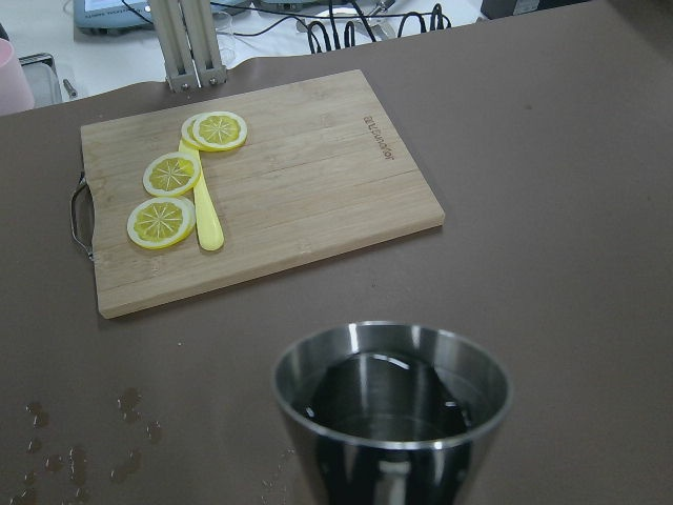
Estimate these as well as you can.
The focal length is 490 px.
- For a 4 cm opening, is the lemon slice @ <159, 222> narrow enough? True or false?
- False
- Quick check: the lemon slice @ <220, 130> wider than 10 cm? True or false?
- False
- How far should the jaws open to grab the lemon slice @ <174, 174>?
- 5.9 cm
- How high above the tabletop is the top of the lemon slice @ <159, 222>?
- 2.6 cm
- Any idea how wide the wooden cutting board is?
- 32.1 cm
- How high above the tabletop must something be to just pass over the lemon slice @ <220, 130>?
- 2.9 cm
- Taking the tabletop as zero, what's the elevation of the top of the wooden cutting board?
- 1.8 cm
